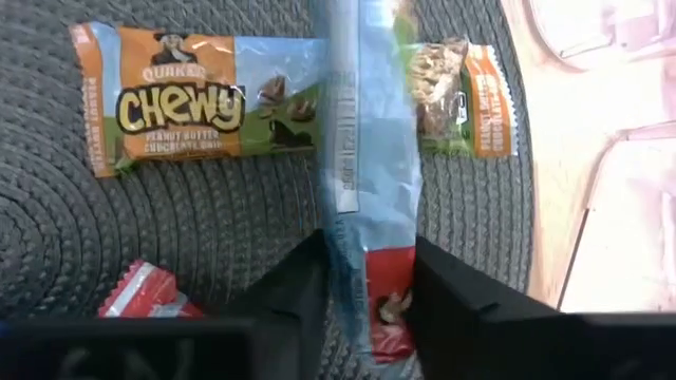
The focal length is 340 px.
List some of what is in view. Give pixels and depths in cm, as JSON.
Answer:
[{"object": "orange Chewy bar", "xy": [201, 100], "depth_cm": 9.2}, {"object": "red-wrapped bar", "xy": [143, 296], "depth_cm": 9.5}]

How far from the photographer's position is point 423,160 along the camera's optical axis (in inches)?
4.93

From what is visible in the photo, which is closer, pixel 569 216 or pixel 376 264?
pixel 376 264

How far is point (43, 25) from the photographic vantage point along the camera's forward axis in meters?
0.095

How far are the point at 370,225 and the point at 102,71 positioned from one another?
8.3 cm

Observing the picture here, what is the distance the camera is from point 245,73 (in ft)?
0.305

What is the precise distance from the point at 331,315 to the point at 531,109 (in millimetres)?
112

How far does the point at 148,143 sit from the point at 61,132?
0.094 ft

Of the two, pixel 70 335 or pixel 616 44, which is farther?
pixel 616 44

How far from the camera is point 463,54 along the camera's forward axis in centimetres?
11.2

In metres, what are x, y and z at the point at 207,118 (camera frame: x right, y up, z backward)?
(-0.035, 0.019, -0.093)

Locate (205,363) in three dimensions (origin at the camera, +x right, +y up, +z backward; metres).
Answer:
(-0.013, -0.017, -0.034)

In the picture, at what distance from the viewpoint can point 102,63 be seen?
92mm

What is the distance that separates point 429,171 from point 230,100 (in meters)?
0.074

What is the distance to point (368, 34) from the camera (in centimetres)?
7.5

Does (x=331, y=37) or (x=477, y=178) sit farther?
(x=477, y=178)

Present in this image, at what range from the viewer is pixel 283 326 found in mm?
49

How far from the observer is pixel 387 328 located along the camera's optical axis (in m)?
0.084
